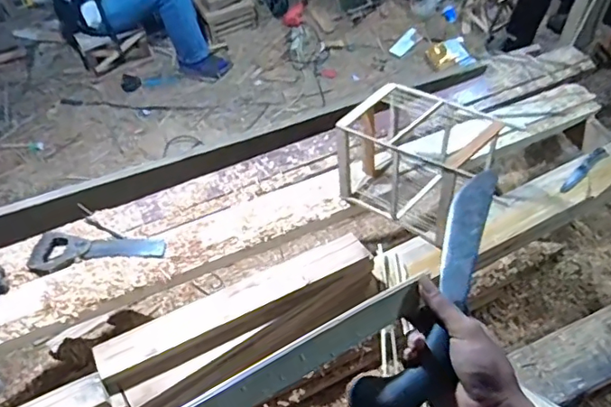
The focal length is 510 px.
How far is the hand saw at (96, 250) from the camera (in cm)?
122.9
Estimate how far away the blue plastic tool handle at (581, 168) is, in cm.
131.9
